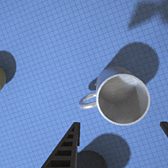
> Point 69,125 vs point 97,57, which is nearer the lens?
a) point 69,125
b) point 97,57
b) point 97,57
> Point 80,15 vs point 150,141, which is nearer the lens?
a) point 80,15
b) point 150,141
a) point 80,15
> Compute the norm of the vector from the mug at pixel 119,96 to point 5,58.
a) 0.155 m
b) 0.267 m
b) 0.267 m
